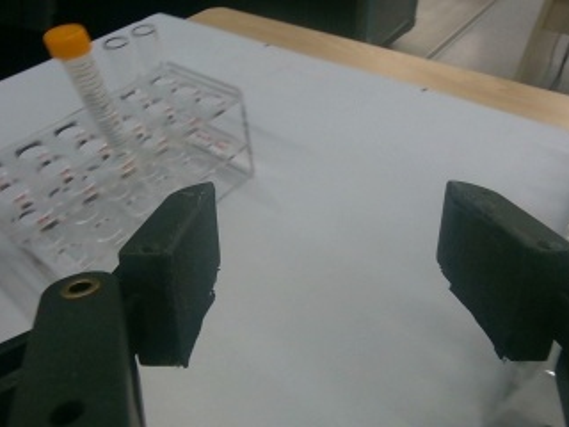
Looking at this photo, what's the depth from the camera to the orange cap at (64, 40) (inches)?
8 in
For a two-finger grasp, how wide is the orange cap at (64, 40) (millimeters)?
23 mm
